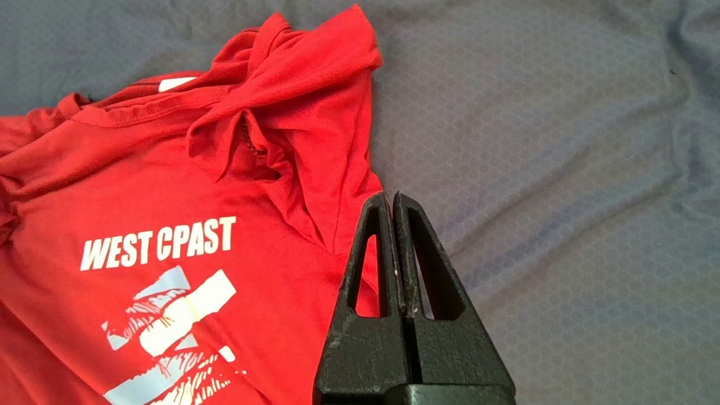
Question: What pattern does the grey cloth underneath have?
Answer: Faint small geometric pattern

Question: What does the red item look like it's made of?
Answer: Soft knit fabric, likely cotton

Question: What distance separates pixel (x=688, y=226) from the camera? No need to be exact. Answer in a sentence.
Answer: Measured from the camera, pixel (x=688, y=226) is 9 inches away.

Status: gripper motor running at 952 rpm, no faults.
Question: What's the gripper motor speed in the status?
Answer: The gripper motor is running at 952 rpm.

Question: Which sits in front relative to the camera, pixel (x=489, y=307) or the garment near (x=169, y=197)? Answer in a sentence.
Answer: In this photo, of pixel (x=489, y=307) and the garment near (x=169, y=197), the one closer to the camera is pixel (x=489, y=307).

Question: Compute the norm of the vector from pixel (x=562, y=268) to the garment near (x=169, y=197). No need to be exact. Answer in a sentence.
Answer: From pixel (x=562, y=268) to the garment near (x=169, y=197) it is 11 inches.

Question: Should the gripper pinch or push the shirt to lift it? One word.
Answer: Pinch

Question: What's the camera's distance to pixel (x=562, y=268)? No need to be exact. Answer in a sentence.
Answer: The picture puts pixel (x=562, y=268) at a depth of 9 inches.

